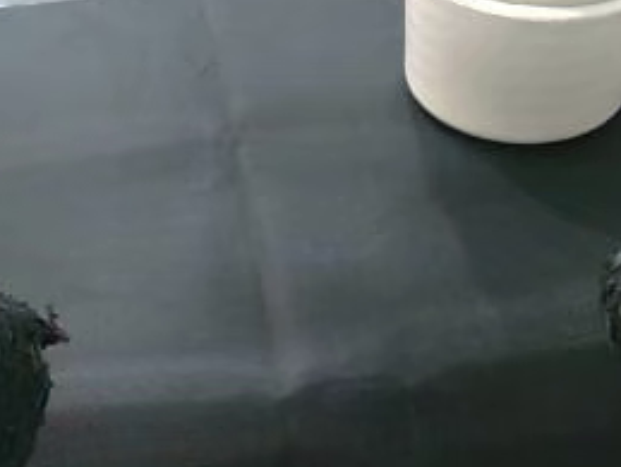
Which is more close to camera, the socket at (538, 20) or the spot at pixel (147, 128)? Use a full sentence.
From the camera's viewpoint, the closer of the socket at (538, 20) and the spot at pixel (147, 128) is the socket at (538, 20).
